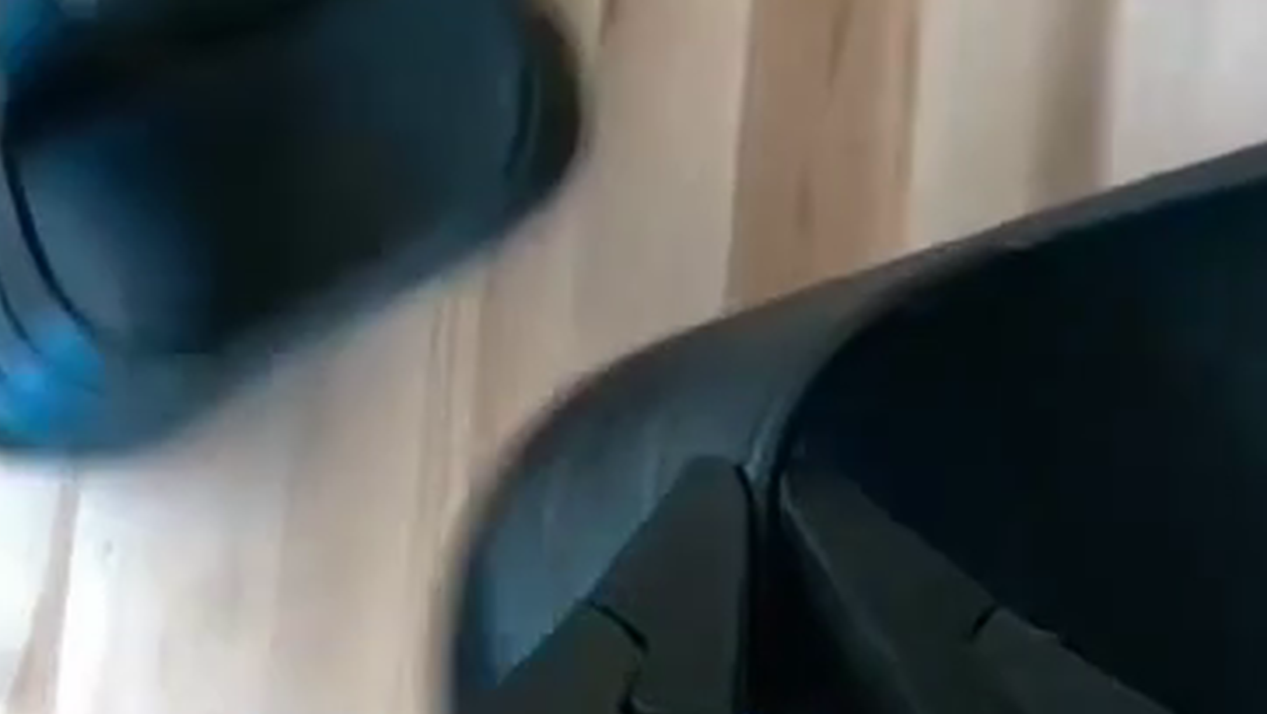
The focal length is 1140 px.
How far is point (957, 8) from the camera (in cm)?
26.4
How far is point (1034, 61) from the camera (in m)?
0.26
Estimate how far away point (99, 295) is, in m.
0.31
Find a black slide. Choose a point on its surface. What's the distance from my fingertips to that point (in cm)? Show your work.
Where the fingertips would meet: at (779, 522), depth ≈ 11.0 cm
Black slide: at (201, 194), depth ≈ 31.3 cm
Ahead = object depth - fingertip depth = 31.3 - 11.0 = 20.3 cm
Right of the fingertips ≈ -14.1 cm
Down from the fingertips ≈ -5.5 cm
Straight-line distance = sqrt(ahead^2 + right^2 + down^2) = sqrt(20.3^2 + (-14.1)^2 + (-5.5)^2) = 25.3 cm
